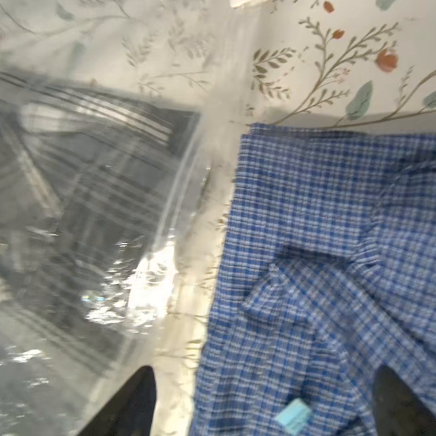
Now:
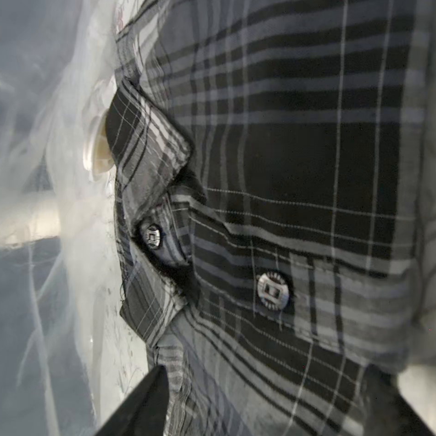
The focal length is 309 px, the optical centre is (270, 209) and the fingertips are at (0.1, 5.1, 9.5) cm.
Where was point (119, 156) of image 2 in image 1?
out of view
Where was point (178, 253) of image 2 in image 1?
[19, 264]
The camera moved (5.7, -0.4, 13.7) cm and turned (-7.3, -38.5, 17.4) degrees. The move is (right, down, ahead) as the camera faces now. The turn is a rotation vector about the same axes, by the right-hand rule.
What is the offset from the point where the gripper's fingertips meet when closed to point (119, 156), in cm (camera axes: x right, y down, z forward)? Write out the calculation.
In image 1: out of view, so can't triangulate
Depth: about 20.2 cm
Right of the camera: about -9.9 cm
Down from the camera: about -3.2 cm
Offset = (right, down, depth) - fingertips = (-9.9, -3.2, 20.2) - (0.1, 5.1, 9.5) = (-10.0, -8.3, 10.7) cm
Between the fingers? no
